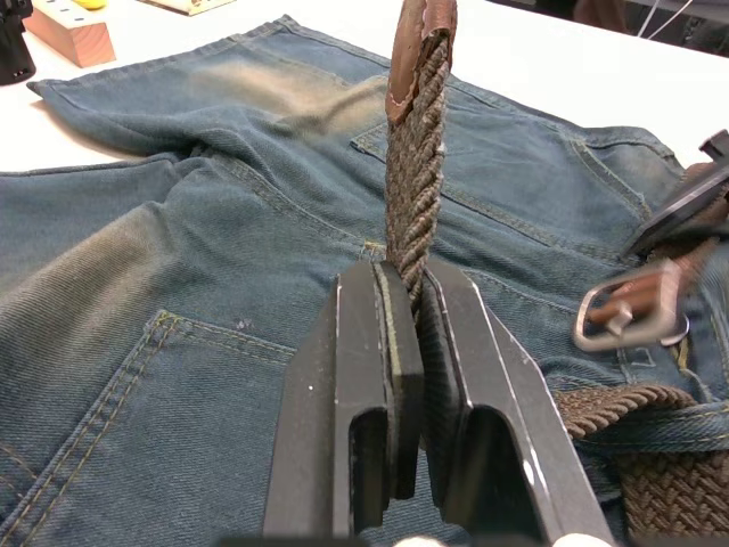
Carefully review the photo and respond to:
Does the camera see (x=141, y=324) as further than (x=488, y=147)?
No

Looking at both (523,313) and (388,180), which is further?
(523,313)

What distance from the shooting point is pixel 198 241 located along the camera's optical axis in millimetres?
231

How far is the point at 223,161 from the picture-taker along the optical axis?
0.27m

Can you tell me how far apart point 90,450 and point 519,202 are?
26.5 centimetres

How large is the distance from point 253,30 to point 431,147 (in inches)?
18.15

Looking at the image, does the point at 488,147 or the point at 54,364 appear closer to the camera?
the point at 54,364

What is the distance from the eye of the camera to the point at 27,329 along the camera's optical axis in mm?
178

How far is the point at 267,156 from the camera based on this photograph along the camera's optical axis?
27.8cm

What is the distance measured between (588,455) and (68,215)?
0.921 feet

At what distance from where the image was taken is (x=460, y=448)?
0.200 ft

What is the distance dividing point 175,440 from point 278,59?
0.36 meters

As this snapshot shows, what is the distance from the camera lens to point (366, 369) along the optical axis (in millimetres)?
62

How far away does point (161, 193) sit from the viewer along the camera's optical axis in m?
0.26

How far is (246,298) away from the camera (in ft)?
0.72

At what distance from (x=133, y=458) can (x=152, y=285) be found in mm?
81

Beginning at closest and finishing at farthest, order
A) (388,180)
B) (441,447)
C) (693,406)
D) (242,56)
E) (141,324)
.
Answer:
(441,447)
(388,180)
(693,406)
(141,324)
(242,56)

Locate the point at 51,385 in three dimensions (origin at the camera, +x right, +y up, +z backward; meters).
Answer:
(-0.119, -0.044, -0.170)

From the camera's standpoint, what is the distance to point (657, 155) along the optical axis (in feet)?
1.05

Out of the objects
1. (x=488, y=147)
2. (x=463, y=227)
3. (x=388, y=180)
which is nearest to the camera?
(x=388, y=180)

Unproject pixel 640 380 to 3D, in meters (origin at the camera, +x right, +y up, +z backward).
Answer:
(0.120, -0.046, -0.187)

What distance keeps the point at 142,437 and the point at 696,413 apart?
0.641 feet

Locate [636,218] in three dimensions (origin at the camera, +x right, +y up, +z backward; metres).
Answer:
(0.173, 0.034, -0.276)
